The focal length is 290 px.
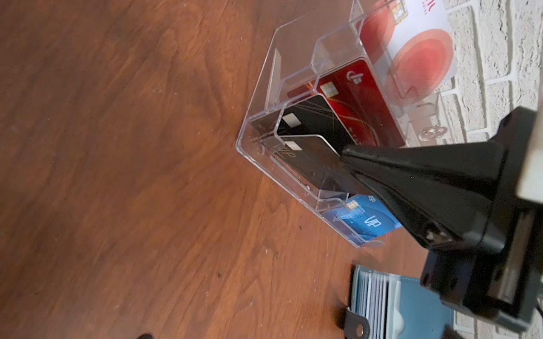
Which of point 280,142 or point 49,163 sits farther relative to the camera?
point 280,142

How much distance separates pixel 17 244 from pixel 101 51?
3.12 inches

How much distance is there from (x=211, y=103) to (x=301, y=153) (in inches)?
2.51

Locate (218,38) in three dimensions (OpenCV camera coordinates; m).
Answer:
(-0.032, -0.076, 0.187)

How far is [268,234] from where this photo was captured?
0.207 m

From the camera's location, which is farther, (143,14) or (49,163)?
(143,14)

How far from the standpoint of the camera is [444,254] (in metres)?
0.162

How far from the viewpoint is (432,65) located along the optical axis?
0.660 feet

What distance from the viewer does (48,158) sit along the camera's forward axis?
11.9 cm

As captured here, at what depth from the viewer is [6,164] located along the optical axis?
110 millimetres

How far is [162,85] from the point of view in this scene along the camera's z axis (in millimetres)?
156

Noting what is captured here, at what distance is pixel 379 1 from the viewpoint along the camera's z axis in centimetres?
16.9

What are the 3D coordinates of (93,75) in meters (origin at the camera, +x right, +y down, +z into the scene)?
(-0.075, -0.037, 0.133)

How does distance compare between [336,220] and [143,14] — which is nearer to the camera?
[143,14]

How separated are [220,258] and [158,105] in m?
0.087

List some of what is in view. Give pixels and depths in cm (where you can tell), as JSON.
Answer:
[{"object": "clear rack", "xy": [269, 84]}, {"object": "black card", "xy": [304, 163], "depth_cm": 20.3}]

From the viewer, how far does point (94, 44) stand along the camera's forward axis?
0.441ft
